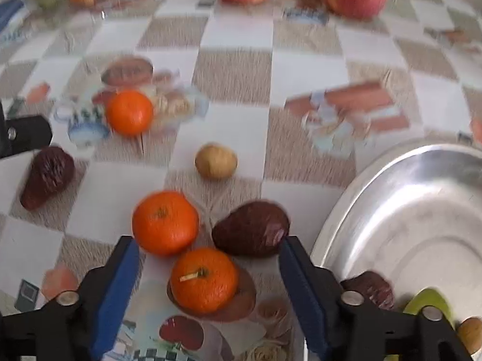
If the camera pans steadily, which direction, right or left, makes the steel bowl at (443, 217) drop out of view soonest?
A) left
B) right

A)

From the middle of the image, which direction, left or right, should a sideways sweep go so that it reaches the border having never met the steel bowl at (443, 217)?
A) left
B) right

A)

